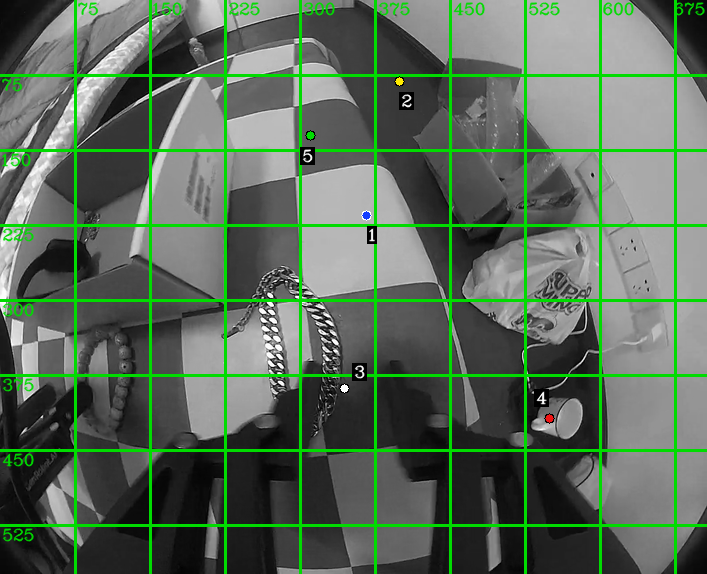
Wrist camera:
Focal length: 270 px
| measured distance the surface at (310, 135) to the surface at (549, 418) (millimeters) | 631 |
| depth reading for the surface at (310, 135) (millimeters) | 159 |
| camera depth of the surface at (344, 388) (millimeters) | 122 |
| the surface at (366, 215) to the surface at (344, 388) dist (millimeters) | 90 |
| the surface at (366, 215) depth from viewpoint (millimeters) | 143 |
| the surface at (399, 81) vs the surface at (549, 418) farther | surface at (399, 81) |
